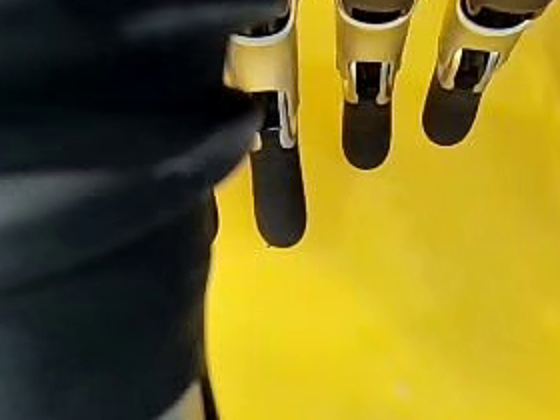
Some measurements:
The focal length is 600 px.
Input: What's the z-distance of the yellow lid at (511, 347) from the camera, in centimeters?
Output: 27.0 centimeters.
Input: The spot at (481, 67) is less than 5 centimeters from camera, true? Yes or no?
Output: No.
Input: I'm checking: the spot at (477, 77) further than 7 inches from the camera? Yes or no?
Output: No.
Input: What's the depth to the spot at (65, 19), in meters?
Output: 0.049 meters.
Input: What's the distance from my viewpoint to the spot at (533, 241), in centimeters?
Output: 26.4 centimeters.
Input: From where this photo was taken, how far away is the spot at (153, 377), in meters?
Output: 0.066 meters.
